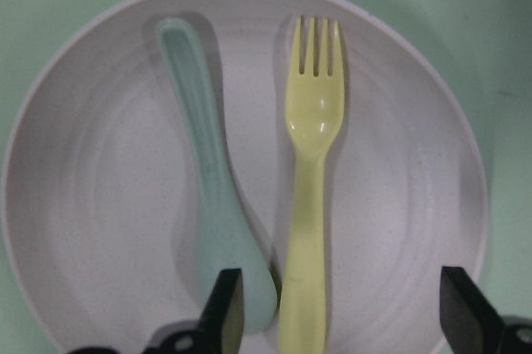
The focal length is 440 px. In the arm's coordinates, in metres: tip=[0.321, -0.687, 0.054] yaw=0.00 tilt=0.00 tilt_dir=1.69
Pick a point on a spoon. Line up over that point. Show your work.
Spoon: pixel (225, 245)
Spot straight below the gripper: (334, 246)
Gap right in the picture ~ -0.049 m
Gap up in the picture ~ 0.003 m
Picture right, in the arm's axes = (cos(yaw), sin(yaw)) = (cos(0.00), sin(0.00)) = (1.000, 0.000)
Picture up, in the arm's axes = (-sin(yaw), cos(yaw)) = (0.000, 1.000)
Move = gap right * picture right + gap up * picture up = -0.049 * (1.000, 0.000) + 0.003 * (0.000, 1.000) = (-0.049, 0.003) m
New position = tip + move = (0.321, -0.687) + (-0.049, 0.003) = (0.272, -0.684) m
Length of the move = sqrt((-0.049)**2 + 0.003**2) = 0.049 m
Lined up to begin with (within 0.02 m)? 0.049 >= 0.02, so no
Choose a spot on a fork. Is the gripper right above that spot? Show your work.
Fork: pixel (315, 81)
Spot straight below the gripper: (334, 246)
Gap right in the picture ~ -0.007 m
Gap up in the picture ~ 0.076 m
Picture right, in the arm's axes = (cos(yaw), sin(yaw)) = (cos(0.00), sin(0.00)) = (1.000, 0.000)
Picture up, in the arm's axes = (-sin(yaw), cos(yaw)) = (0.000, 1.000)
Move = gap right * picture right + gap up * picture up = -0.007 * (1.000, 0.000) + 0.076 * (0.000, 1.000) = (-0.007, 0.076) m
New position = tip + move = (0.321, -0.687) + (-0.007, 0.076) = (0.314, -0.611) m
Length of the move = sqrt((-0.007)**2 + 0.076**2) = 0.076 m
Lined up (within 0.02 m)? 0.076 >= 0.02, so no
